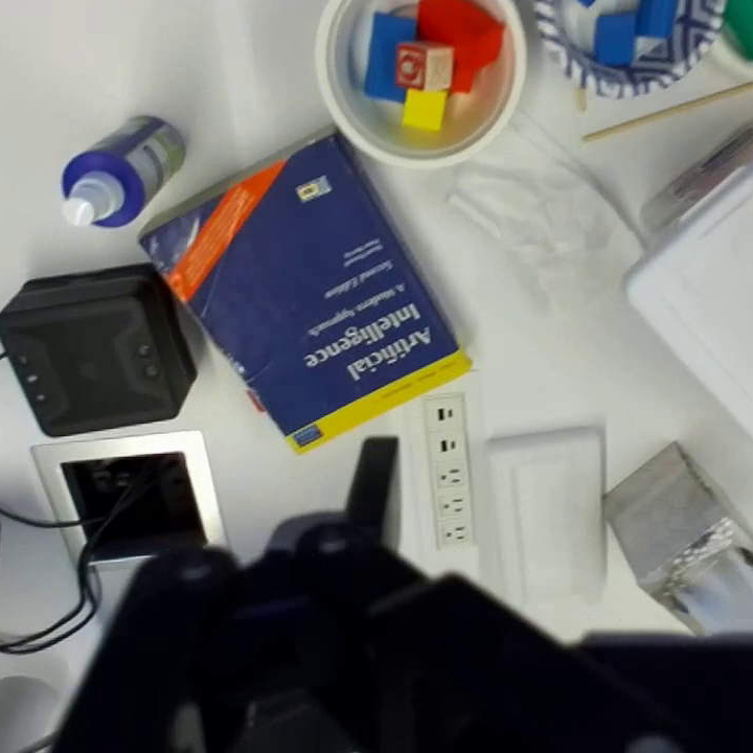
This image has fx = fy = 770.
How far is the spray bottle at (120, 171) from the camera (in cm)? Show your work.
Real size ≈ 5.5 cm
Endpoints: (101, 141), (144, 209)
Size in pixels = sqrt((144 - 101)^2 + (209 - 141)^2) = 80 px
Depth = focal length * real size / size in pixels = 770 * 5.5 / 80 = 52.9 cm
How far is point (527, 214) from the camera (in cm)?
69.1
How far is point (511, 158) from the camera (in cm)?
66.8
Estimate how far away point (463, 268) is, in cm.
71.2
